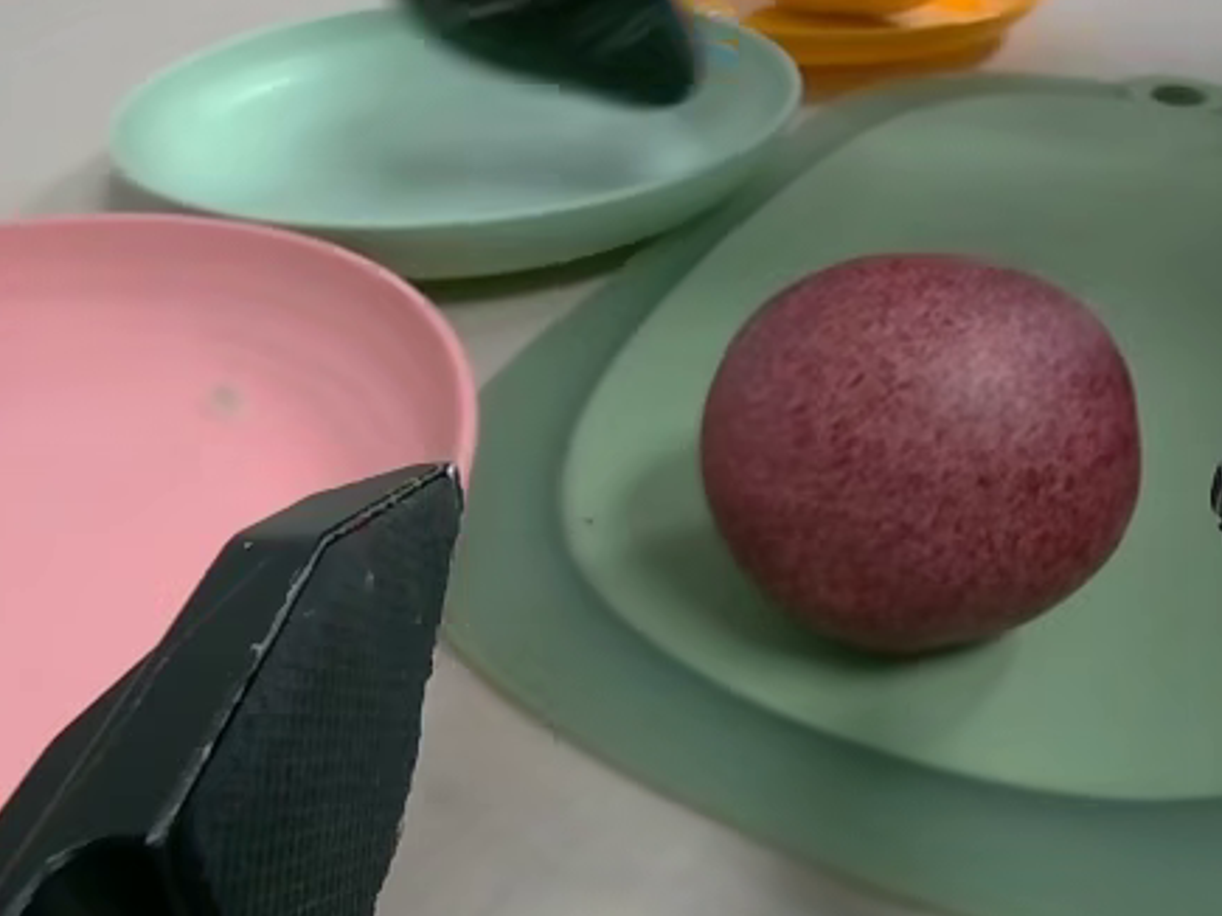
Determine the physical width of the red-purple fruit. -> 61 millimeters
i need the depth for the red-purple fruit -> 143 millimeters
